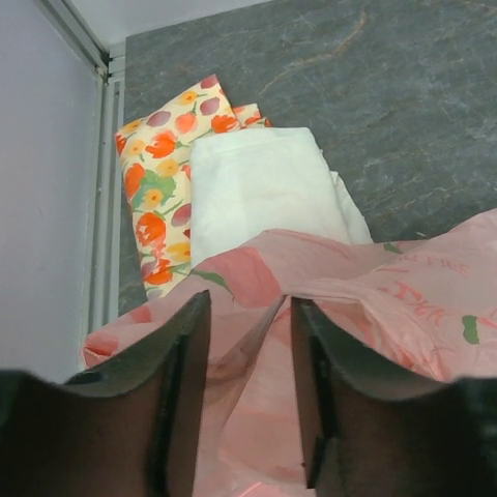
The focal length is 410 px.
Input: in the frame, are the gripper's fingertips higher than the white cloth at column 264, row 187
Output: no
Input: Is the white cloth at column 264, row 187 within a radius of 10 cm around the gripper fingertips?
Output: no
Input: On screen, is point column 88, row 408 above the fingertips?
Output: no
